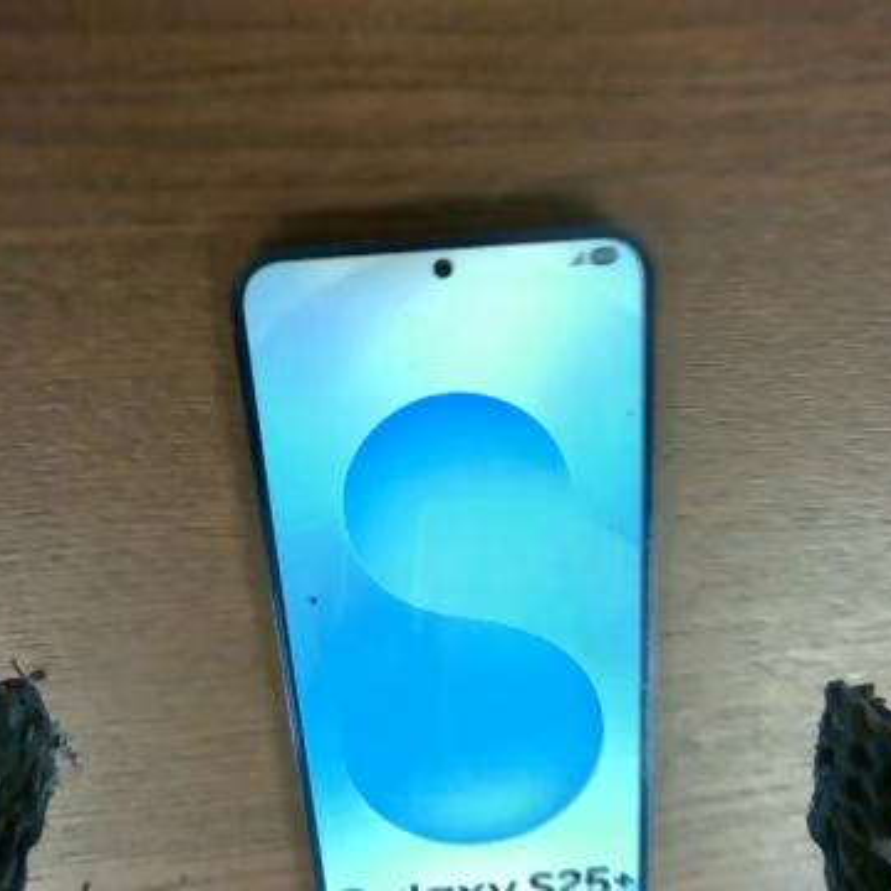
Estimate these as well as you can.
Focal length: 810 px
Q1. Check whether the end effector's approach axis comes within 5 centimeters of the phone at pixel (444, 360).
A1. Yep

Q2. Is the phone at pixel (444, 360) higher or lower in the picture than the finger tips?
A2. Higher

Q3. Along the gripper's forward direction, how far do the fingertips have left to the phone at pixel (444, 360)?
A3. 70 millimeters

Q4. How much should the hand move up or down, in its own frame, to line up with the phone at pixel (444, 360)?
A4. 21 millimeters up

